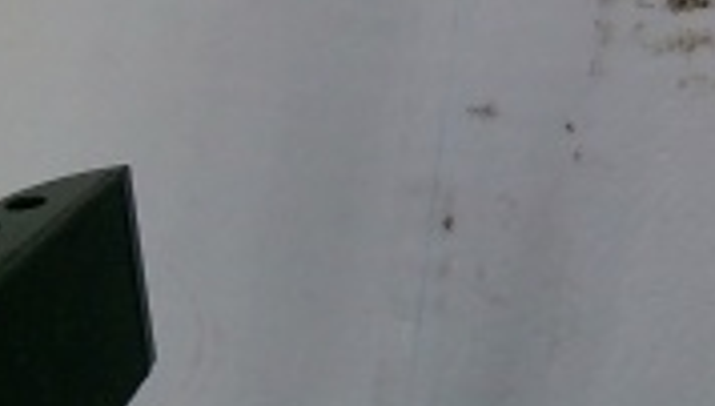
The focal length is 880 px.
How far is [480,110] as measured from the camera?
233mm

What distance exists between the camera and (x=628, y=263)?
22.6 centimetres

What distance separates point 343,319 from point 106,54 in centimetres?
10.1

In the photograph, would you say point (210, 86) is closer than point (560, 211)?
No

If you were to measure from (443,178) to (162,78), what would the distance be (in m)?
0.09

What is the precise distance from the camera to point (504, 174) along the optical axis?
9.16 inches

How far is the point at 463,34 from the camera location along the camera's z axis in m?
0.23

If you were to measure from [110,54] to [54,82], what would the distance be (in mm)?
19

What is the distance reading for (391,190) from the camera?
0.790 feet

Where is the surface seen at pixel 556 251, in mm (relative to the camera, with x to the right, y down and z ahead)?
(54, 13, 231)

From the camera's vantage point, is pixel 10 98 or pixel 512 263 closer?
pixel 512 263

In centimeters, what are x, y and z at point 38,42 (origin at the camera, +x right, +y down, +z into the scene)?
(-9.0, -4.6, 26.3)

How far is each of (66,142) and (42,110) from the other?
0.01 meters

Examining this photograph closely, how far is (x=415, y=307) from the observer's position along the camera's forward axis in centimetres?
24.2

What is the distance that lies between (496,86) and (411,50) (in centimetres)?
2.5

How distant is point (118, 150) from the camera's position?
26.0cm

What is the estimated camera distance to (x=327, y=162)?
24.5 centimetres

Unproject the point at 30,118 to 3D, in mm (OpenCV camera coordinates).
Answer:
(-93, -25, 266)

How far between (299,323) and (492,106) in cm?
8.1

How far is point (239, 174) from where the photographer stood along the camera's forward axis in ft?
0.82
